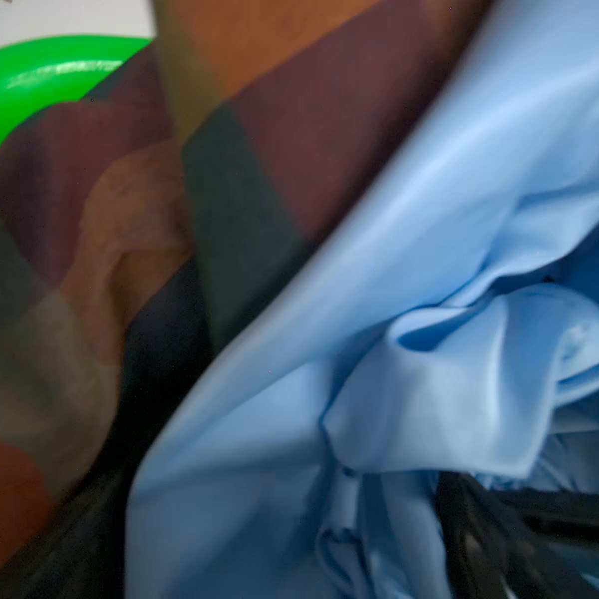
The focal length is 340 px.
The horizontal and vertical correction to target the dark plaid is 6.5 centimetres to the left and 4.7 centimetres up.
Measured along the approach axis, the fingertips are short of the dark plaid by 1.6 centimetres.
